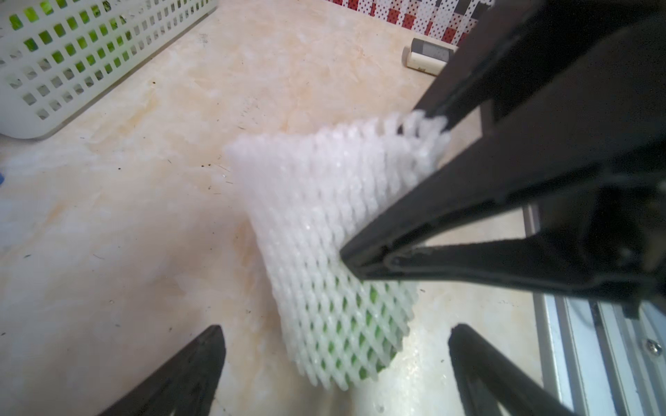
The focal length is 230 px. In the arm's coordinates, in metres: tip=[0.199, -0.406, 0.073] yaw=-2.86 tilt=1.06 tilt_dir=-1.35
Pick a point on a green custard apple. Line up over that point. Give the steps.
Green custard apple: pixel (357, 325)
Spot straight below the gripper: (337, 337)
Gap right in the picture: about 0.007 m
Gap up in the picture: about 0.004 m
Picture right, in the arm's axes = (cos(yaw), sin(yaw)) = (cos(-2.86), sin(-2.86)) = (-0.961, -0.278)
Picture up, in the arm's axes = (-sin(yaw), cos(yaw)) = (0.278, -0.961)
Move = gap right * picture right + gap up * picture up = 0.007 * (-0.961, -0.278) + 0.004 * (0.278, -0.961) = (-0.006, -0.006) m
Target = tip + move = (0.199, -0.406) + (-0.006, -0.006) = (0.193, -0.412) m
Length of the move = sqrt((-0.006)^2 + (-0.006)^2) = 0.008 m
Lined up already (within 0.02 m)? 0.008 < 0.02, so yes
